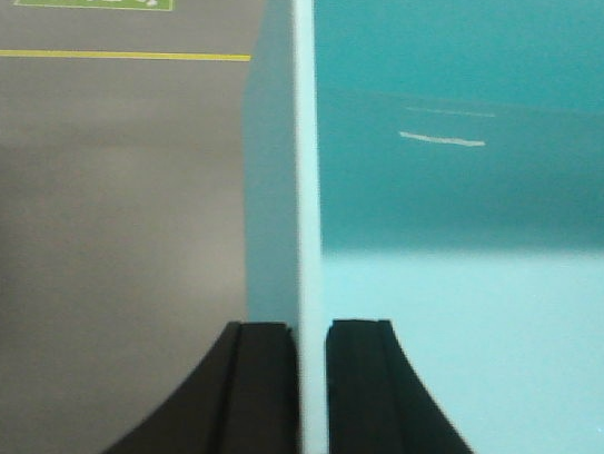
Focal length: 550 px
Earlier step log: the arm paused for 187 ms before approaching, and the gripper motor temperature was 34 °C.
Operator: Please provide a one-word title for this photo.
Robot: Gripping
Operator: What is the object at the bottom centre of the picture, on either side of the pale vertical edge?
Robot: It appears to be a pair of black gripper fingers.
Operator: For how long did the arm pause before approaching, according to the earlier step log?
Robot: The arm paused for 187 ms before approaching.
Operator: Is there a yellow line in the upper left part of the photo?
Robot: Yes, there is.
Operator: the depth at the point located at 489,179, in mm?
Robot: 243
